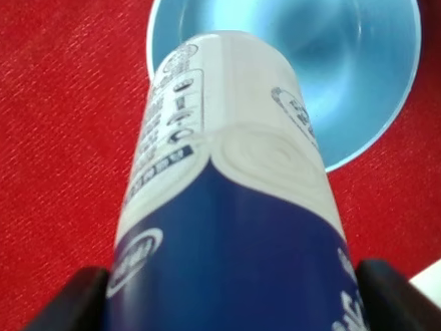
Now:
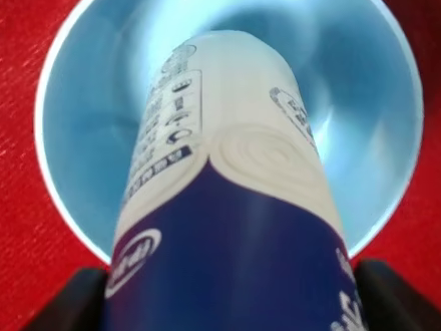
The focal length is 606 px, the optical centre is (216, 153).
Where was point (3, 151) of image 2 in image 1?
[97, 85]
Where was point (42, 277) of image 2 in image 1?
[119, 191]
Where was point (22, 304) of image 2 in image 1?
[101, 215]
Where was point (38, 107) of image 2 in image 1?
[150, 26]
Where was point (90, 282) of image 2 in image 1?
on the gripper
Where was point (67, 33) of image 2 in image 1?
out of view
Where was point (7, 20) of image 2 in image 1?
out of view
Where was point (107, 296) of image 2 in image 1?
on the gripper
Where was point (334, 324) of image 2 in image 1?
on the gripper
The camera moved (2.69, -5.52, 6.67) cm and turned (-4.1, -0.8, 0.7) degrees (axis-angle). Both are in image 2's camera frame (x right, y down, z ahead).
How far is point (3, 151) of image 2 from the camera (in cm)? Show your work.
Match in image 1: (97, 85)
Lens distortion: small
Without the rotation = (97, 85) rotated by (4.1, 0.8, -0.7) degrees = (103, 42)
Parallax in y = 42 - 151 = -109 px
Pixels from centre = 42 - 153 = -111 px
Depth = (focal length · move down - pixels from centre · move ahead) / parallax = (606 · (-5.52) - (-111) · 6.67) / (-109) = (-3345.12 - (-740.37)) / (-109) = -2604.75 / (-109) = 23.9 cm
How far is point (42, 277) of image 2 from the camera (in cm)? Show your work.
Match in image 1: (119, 191)
Lens distortion: small
Without the rotation = (119, 191) rotated by (4.1, 0.8, -0.7) degrees = (128, 149)
Parallax in y = 149 - 277 = -128 px
Pixels from centre = 149 - 153 = -4 px
Depth = (focal length · move down - pixels from centre · move ahead) / parallax = (606 · (-5.52) - (-4) · 6.67) / (-128) = (-3345.12 - (-26.68)) / (-128) = -3318.44 / (-128) = 25.9 cm
